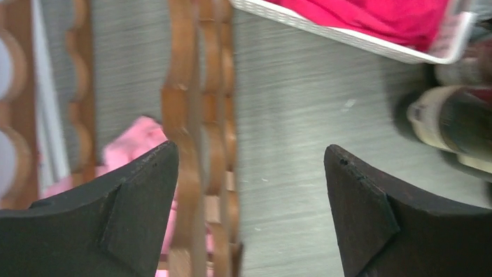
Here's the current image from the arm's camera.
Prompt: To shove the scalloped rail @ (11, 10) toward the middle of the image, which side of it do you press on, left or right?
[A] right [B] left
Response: B

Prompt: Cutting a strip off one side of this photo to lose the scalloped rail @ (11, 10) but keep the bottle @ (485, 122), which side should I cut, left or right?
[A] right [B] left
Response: B

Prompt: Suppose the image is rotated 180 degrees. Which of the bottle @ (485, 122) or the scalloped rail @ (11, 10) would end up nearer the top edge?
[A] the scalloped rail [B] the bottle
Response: B

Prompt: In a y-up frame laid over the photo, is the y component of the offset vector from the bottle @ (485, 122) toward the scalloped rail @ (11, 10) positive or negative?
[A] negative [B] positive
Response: B

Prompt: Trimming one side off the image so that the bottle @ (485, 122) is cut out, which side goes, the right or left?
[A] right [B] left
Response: A

